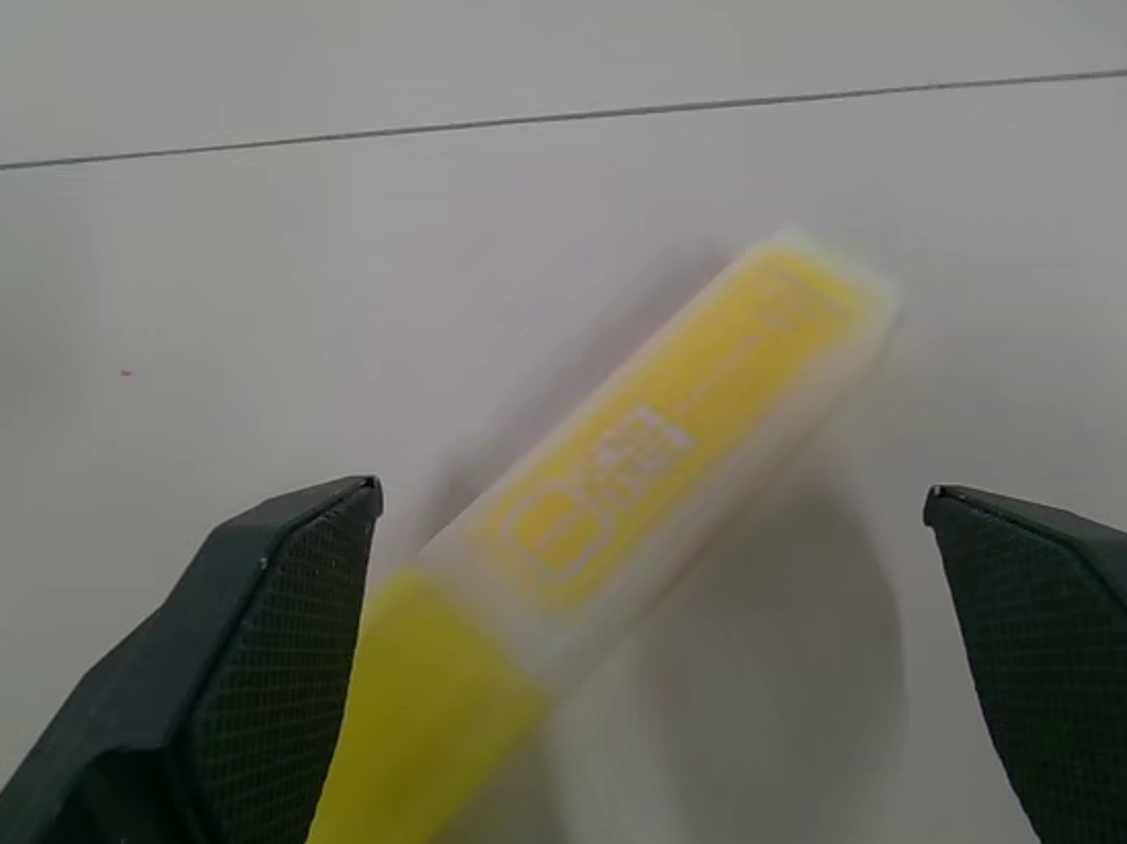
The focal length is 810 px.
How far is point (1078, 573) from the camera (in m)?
0.071
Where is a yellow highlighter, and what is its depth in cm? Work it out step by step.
Location: (506, 608)
Endpoints: (482, 495), (623, 627)
Size in the image = √((623 − 482)² + (627 − 495)²) = 193 px
Physical size ≈ 2.5 cm
Distance = focal length × physical size ÷ size in the image = 810 × 2.5 ÷ 193 = 10.5 cm
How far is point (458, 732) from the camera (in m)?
0.092
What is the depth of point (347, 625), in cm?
8.6
